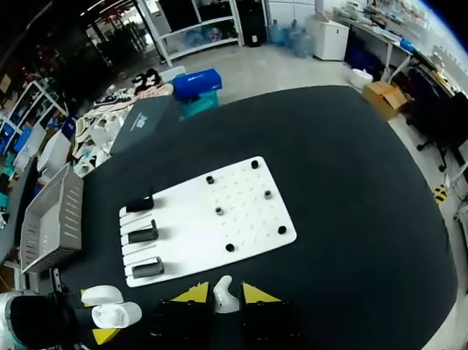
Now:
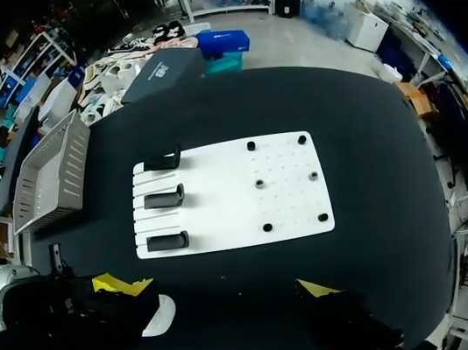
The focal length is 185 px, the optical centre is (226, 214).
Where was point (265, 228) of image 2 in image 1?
[228, 249]
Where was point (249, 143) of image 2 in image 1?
[208, 178]
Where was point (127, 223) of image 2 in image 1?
[117, 258]
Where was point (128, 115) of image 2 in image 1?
[114, 165]
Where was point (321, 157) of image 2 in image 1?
[275, 176]
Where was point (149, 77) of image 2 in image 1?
[131, 128]
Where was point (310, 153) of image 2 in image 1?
[264, 175]
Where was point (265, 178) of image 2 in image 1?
[224, 205]
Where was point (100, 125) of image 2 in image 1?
[92, 176]
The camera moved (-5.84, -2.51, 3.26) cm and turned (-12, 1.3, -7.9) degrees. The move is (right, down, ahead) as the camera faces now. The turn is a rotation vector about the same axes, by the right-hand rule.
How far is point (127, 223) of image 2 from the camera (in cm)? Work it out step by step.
Match in image 1: (117, 258)
Lens distortion: too large to triangulate
Depth by eye ≈ 28.2 cm
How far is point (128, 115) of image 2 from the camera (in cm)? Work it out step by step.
Match in image 1: (114, 165)
Lens distortion: too large to triangulate
Depth by eye ≈ 32.5 cm
